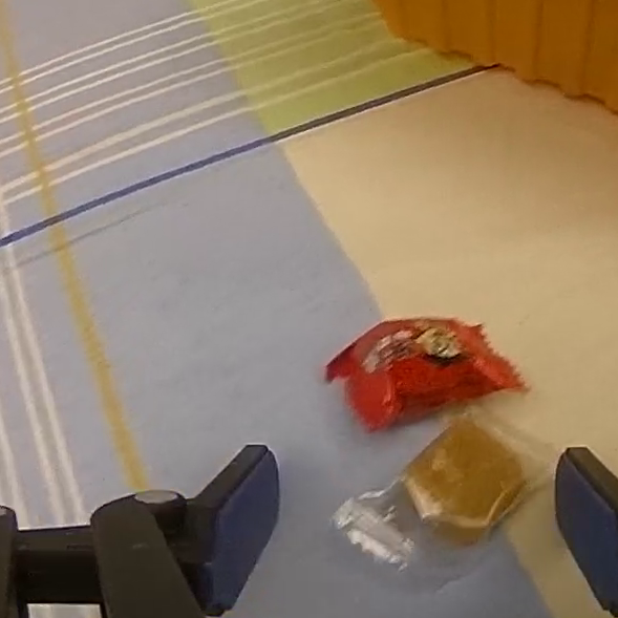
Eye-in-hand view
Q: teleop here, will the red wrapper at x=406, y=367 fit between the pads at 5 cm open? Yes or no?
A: Yes.
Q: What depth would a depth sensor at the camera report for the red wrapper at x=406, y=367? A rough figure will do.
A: 17 cm.
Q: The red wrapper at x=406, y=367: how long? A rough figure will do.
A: 3 cm.
